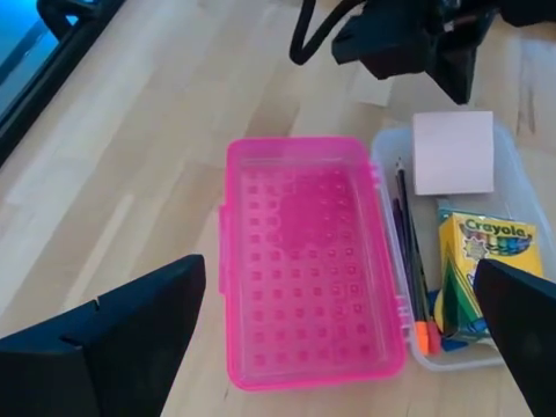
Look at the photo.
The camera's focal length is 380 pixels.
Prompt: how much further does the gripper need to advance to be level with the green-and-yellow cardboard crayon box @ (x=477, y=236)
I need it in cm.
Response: Approximately 18.0 cm.

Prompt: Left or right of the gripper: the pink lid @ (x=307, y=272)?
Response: Left.

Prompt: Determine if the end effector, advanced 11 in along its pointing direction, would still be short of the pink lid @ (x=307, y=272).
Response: No.

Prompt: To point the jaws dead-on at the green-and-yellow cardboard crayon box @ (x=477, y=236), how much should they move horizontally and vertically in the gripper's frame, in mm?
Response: 126 mm right, then 65 mm down.

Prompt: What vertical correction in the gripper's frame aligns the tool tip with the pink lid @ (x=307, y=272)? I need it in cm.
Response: 10.9 cm down.

